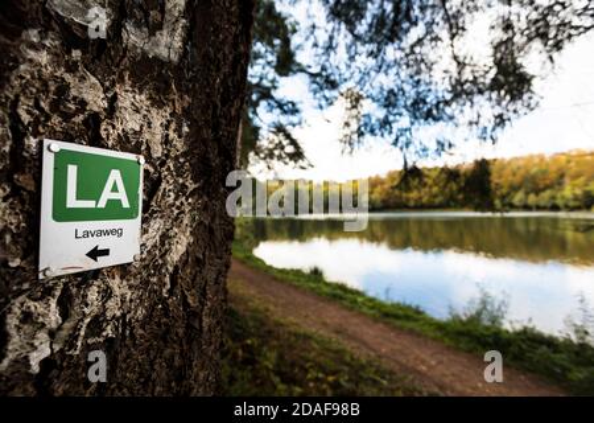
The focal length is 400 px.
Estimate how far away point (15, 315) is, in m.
0.346
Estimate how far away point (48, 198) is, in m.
0.353
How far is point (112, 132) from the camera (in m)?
0.389
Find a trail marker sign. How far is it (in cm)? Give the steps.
Pixel: (89, 208)
Endpoints: (79, 271), (95, 148)
Apparent size = √((95 - 79)² + (271 - 148)²) = 124 px
Actual size ≈ 11.5 cm
Distance = focal length · actual size / apparent size = 400 · 11.5 / 124 = 37.1 cm
